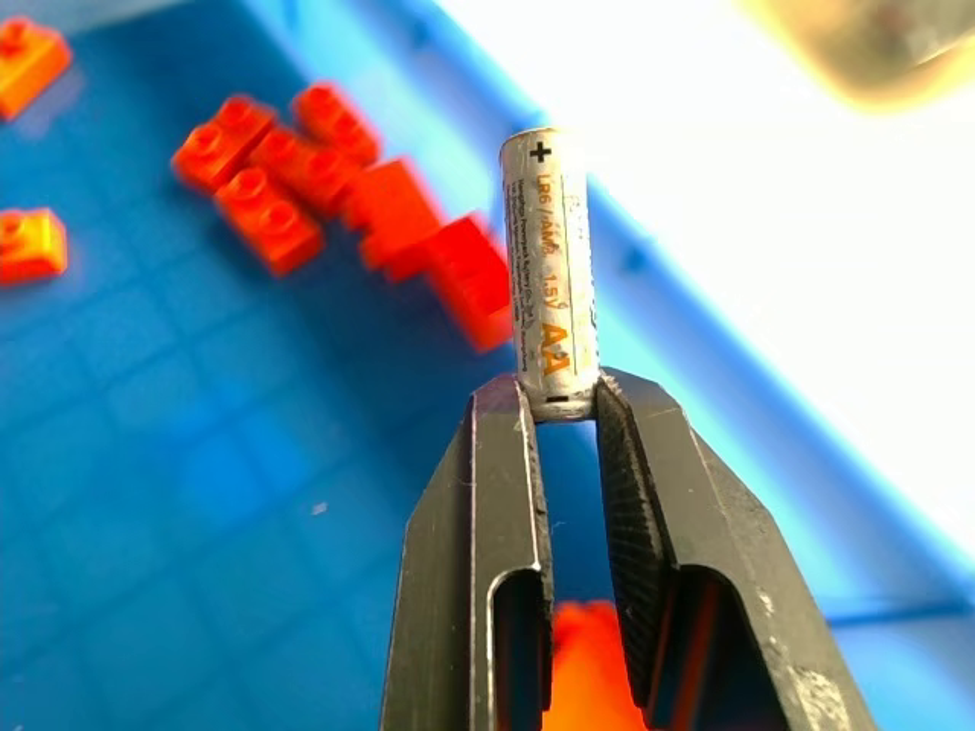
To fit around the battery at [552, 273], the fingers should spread 0.5 inches.
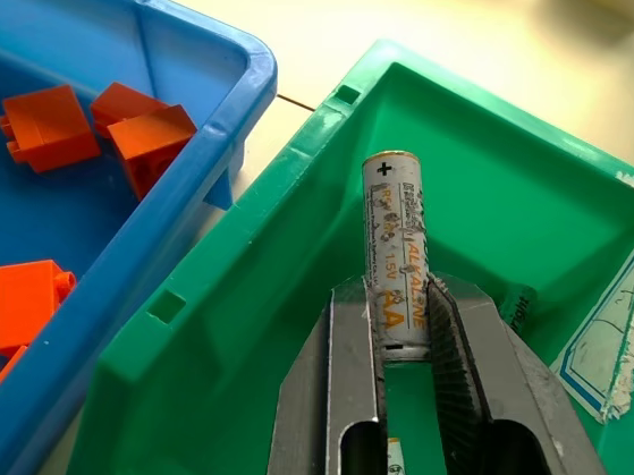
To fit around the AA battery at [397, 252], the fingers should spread 0.5 inches.
